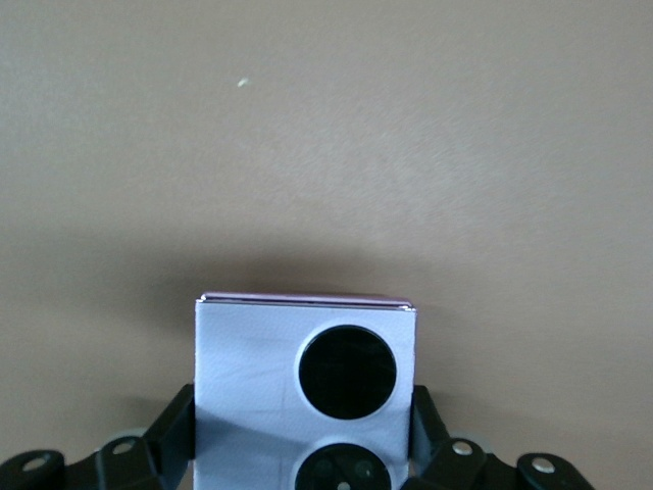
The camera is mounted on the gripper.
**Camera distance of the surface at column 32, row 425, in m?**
0.155

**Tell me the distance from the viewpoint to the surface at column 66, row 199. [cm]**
15.0

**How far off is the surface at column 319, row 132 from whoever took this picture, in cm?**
15.1

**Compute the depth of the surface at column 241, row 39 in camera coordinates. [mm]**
147

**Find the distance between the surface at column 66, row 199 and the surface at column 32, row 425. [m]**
0.090

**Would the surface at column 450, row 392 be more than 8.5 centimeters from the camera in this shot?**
Yes.

